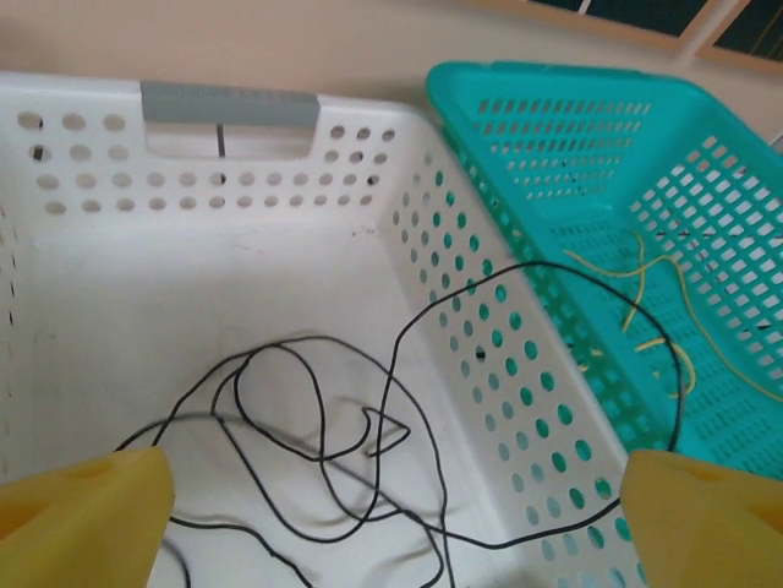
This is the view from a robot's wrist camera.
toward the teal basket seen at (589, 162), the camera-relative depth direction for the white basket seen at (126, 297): farther
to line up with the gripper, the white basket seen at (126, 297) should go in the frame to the right.
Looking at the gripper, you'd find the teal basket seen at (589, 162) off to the right in this shot.
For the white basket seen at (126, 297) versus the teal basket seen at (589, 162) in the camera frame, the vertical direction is down.
